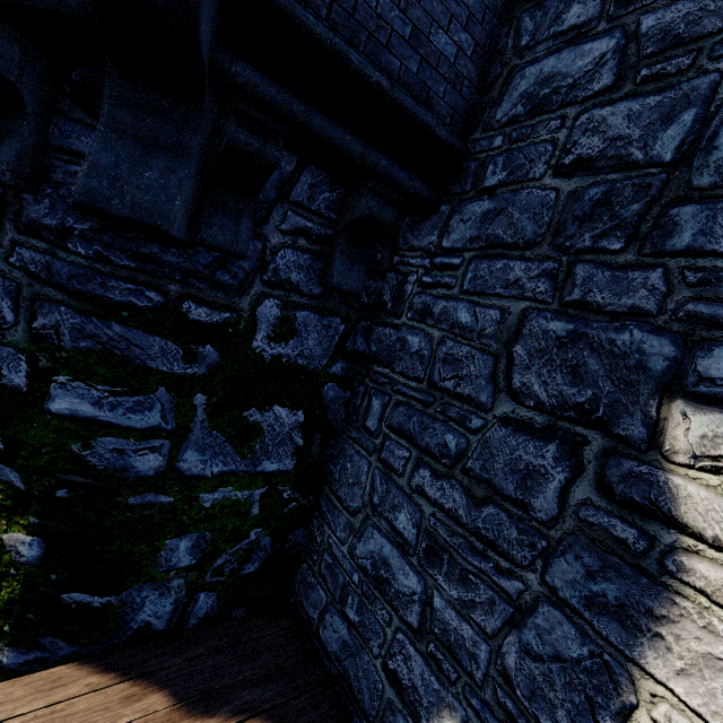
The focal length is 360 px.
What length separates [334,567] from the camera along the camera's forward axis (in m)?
3.32

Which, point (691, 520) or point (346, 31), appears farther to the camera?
point (346, 31)

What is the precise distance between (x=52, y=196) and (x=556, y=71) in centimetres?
333

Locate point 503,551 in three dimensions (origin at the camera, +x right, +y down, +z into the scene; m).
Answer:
(0.83, 1.12, 2.13)

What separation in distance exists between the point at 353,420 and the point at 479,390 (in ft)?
4.59

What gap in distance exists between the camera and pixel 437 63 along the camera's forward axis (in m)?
2.53

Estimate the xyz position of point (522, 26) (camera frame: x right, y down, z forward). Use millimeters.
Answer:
(1164, -2421, 2613)

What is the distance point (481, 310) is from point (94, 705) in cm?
377

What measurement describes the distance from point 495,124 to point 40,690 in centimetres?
508

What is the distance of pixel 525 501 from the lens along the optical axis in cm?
207

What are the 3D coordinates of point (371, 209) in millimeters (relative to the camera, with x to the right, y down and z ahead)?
(71, -1131, 2691)

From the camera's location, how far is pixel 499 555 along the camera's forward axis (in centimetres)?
214

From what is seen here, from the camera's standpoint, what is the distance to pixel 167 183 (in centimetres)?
194

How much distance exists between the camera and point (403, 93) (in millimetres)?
2400

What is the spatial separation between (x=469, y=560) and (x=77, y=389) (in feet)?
9.22

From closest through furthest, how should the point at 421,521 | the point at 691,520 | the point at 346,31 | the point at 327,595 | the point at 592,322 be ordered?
the point at 691,520, the point at 592,322, the point at 346,31, the point at 421,521, the point at 327,595

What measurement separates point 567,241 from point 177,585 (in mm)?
3922

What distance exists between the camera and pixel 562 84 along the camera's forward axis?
2.30m

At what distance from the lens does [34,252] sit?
7.70 ft

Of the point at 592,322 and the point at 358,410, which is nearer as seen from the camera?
the point at 592,322

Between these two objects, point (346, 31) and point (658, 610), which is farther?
point (346, 31)

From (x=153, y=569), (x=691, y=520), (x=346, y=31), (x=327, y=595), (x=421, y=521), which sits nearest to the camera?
(x=691, y=520)

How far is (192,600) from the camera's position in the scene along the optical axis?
319 cm
